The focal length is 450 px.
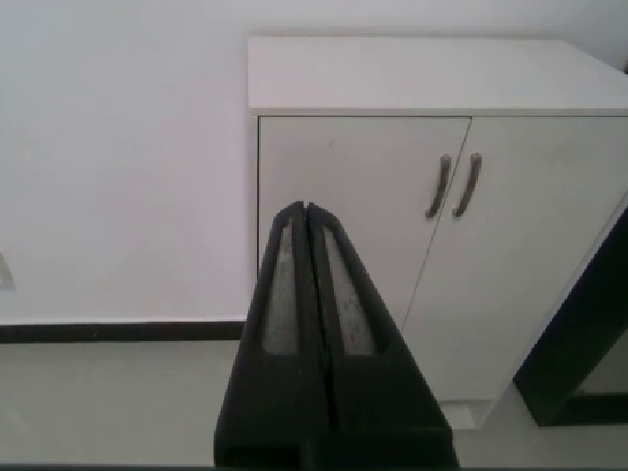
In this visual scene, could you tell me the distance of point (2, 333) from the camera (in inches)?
44.19

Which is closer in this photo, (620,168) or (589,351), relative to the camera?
(620,168)

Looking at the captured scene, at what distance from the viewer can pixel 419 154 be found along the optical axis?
58.9 centimetres

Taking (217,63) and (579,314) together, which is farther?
(579,314)

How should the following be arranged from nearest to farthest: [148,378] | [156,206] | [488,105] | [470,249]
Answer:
[488,105] < [470,249] < [156,206] < [148,378]

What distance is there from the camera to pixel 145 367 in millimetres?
1148

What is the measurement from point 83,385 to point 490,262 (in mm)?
1002

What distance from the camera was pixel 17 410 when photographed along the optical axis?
40.72 inches

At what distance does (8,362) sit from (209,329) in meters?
0.54

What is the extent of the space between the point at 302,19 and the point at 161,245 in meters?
0.57

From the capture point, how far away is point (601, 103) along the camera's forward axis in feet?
1.98

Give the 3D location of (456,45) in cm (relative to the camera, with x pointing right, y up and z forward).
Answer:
(23.0, 31.0, 75.7)

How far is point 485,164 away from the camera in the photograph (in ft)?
2.03

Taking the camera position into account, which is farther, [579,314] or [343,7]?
[579,314]

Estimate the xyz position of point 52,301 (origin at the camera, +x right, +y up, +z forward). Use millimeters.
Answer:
(-669, -168, 1081)

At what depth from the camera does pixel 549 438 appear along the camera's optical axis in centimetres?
117.1

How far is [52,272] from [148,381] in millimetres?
368

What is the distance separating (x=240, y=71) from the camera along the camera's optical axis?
2.530ft

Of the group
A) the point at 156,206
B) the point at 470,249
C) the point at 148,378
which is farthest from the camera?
the point at 148,378

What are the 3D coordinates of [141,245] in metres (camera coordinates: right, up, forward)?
(-0.401, -0.022, 1.004)

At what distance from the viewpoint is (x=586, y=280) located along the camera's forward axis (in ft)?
3.22

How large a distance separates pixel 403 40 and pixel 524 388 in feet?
3.01

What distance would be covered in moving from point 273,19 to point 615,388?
108.4cm
